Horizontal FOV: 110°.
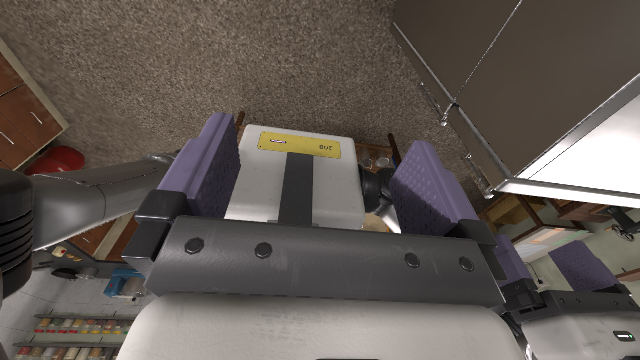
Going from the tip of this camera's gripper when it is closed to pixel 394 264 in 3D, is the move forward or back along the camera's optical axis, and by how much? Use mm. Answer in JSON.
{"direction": "back", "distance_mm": 66}

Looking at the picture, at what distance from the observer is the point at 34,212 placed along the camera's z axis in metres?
0.203

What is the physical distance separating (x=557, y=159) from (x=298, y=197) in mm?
589

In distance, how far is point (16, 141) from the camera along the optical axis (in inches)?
68.41

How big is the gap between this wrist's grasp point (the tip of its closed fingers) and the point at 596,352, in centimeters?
27.8

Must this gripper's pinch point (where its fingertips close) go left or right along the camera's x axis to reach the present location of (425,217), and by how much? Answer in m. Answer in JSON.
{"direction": "right", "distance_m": 0.048}

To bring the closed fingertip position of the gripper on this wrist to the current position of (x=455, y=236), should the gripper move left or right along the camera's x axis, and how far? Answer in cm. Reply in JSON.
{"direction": "right", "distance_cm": 5.2}

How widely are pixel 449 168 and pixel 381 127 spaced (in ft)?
3.510

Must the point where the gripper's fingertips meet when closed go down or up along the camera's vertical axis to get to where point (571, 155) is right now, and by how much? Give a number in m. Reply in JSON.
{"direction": "up", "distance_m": 0.039}

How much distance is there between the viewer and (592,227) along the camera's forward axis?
2.163 meters

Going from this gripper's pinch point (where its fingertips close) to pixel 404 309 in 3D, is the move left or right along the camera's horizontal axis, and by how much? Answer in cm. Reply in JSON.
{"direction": "right", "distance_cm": 2.0}

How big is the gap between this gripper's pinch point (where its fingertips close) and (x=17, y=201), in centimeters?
23.2

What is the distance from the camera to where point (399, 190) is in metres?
0.132

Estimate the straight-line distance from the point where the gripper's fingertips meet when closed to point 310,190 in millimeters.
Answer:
312

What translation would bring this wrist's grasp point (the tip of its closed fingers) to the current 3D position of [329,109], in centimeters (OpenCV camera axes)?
(8.4, -62.1, 189.9)

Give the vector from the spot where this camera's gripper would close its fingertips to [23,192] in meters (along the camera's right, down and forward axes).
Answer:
(-0.228, 0.025, 0.042)

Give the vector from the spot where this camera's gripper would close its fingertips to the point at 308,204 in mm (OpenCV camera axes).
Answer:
(-23, 61, 287)

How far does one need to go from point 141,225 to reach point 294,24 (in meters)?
1.831

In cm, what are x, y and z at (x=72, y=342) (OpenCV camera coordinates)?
(-279.1, 183.2, 253.6)

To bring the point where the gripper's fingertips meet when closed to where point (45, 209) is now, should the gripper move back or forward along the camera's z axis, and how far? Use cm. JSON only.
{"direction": "forward", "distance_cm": 7.8}
